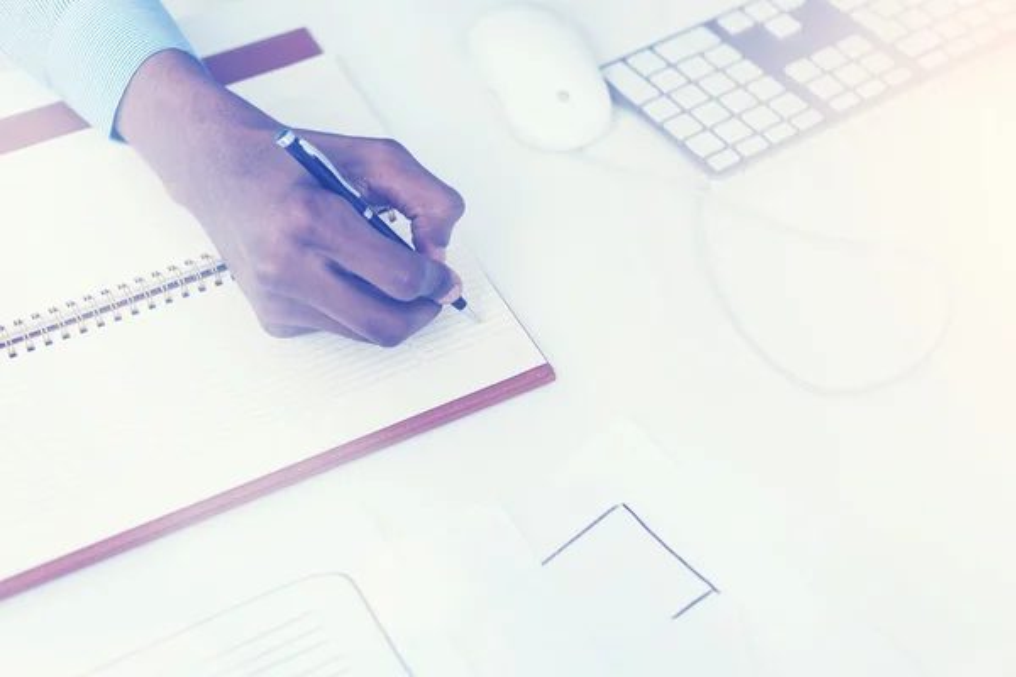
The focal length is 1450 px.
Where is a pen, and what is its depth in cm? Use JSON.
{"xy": [346, 192], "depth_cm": 67.4}
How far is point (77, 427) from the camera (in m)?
0.66
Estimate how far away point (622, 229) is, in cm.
73.0
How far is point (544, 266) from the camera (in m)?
0.72
